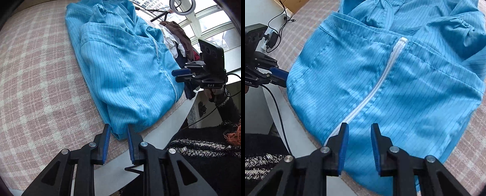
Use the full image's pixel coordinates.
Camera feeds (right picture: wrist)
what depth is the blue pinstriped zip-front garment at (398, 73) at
It's about 0.129 meters away.
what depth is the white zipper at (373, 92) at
It's about 0.140 meters away.
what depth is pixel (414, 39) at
It's about 0.122 meters away.
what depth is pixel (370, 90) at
It's about 0.142 meters away.
